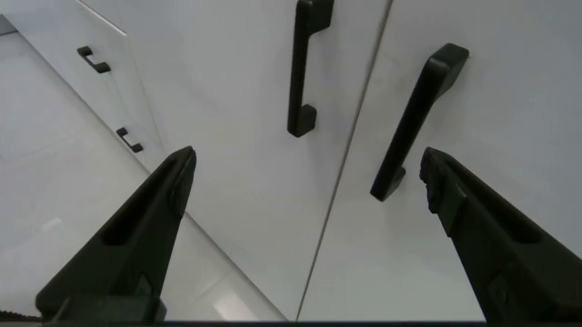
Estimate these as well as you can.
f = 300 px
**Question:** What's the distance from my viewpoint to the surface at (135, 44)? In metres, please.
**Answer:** 0.417 m.

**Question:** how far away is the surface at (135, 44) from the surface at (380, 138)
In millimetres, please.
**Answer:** 390 mm.

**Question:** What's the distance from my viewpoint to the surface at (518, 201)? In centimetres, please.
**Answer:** 14.4 cm.

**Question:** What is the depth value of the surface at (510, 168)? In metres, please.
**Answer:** 0.139 m.

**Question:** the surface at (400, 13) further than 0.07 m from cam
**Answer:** Yes.

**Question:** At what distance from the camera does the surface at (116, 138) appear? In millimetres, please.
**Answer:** 1008 mm.

